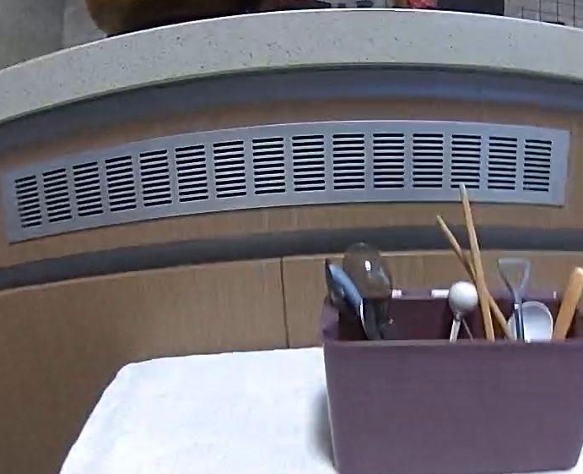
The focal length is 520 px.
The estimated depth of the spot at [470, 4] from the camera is 96.8 cm.
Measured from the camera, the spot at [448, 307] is 35.9 cm away.
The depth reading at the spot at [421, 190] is 49.8 cm.
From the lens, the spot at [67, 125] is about 50.1 cm away.
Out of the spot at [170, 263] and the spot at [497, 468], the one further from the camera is the spot at [170, 263].
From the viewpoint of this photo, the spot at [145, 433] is 39.4 cm away.
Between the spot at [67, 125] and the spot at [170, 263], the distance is 18.7 cm.
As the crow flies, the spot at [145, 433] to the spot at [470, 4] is 98.8 cm.
